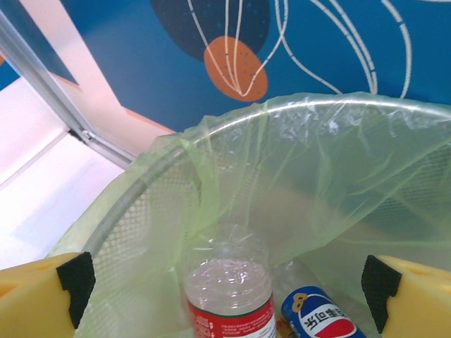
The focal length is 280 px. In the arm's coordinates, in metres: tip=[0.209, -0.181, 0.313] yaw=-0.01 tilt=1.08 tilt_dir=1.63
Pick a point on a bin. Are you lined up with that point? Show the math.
Bin: pixel (338, 106)
Going straight down, the gripper lands at: (249, 312)
Gap right in the picture ≈ 0.061 m
Gap up in the picture ≈ 0.096 m
Picture right, in the arm's axes = (cos(yaw), sin(yaw)) = (cos(-0.01), sin(-0.01)) = (1.000, -0.010)
Picture up, in the arm's axes = (-sin(yaw), cos(yaw)) = (0.010, 1.000)
Move = gap right * picture right + gap up * picture up = 0.061 * (1.000, -0.010) + 0.096 * (0.010, 1.000) = (0.062, 0.095) m
Target = tip + move = (0.209, -0.181) + (0.062, 0.095) = (0.271, -0.086) m
Distance to move = sqrt(0.062^2 + 0.095^2) = 0.113 m
Lined up (within 0.02 m)? 0.113 >= 0.02, so no
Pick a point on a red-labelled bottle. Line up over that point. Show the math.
Red-labelled bottle: pixel (229, 306)
Going straight down, the gripper lands at: (249, 312)
Gap right in the picture ≈ -0.013 m
Gap up in the picture ≈ 0.004 m
Picture right, in the arm's axes = (cos(yaw), sin(yaw)) = (cos(-0.01), sin(-0.01)) = (1.000, -0.010)
Picture up, in the arm's axes = (-sin(yaw), cos(yaw)) = (0.010, 1.000)
Move = gap right * picture right + gap up * picture up = -0.013 * (1.000, -0.010) + 0.004 * (0.010, 1.000) = (-0.013, 0.004) m
Target = tip + move = (0.209, -0.181) + (-0.013, 0.004) = (0.196, -0.177) m
Distance to move = sqrt((-0.013)^2 + 0.004^2) = 0.014 m
Lined up before moving (within 0.02 m)? 0.014 < 0.02, so yes
